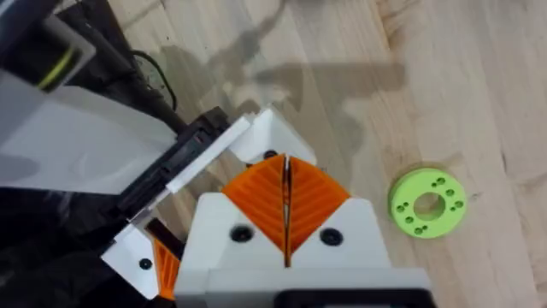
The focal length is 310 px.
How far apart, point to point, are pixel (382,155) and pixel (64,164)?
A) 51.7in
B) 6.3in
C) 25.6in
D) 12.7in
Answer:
D) 12.7in
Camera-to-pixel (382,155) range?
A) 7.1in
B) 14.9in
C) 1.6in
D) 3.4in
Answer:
B) 14.9in
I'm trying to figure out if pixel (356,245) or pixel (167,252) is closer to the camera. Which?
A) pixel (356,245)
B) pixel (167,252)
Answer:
A) pixel (356,245)
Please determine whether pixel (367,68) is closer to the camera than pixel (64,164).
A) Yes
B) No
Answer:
B) No
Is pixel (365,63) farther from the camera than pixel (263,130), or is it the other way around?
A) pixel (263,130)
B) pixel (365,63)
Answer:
B) pixel (365,63)
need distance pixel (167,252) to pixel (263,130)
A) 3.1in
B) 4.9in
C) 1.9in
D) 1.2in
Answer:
B) 4.9in
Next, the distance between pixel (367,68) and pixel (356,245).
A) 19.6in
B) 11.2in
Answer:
B) 11.2in
